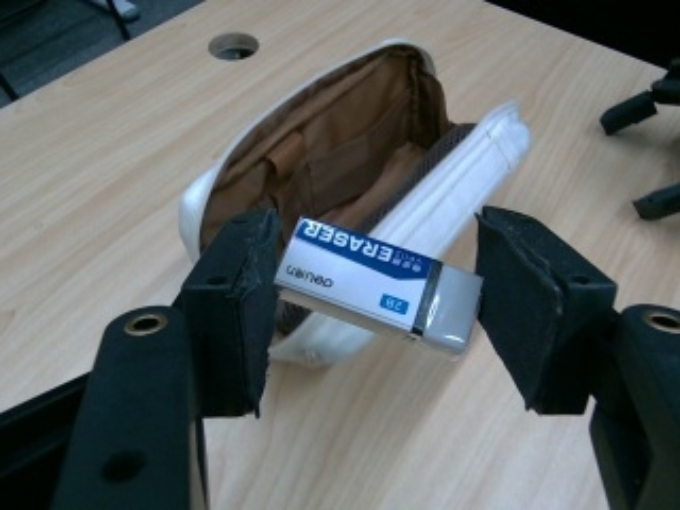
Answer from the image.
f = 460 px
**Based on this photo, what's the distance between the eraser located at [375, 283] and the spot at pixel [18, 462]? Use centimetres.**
6.2

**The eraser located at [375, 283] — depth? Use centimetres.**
9.0

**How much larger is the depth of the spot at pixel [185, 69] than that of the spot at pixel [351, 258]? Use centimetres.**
33.8

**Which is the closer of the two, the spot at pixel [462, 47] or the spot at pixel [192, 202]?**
spot at pixel [192, 202]

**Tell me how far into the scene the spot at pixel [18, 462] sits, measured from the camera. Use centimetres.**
6.3

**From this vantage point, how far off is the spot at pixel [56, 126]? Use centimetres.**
38.2

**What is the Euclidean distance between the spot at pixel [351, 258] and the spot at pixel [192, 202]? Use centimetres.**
14.5

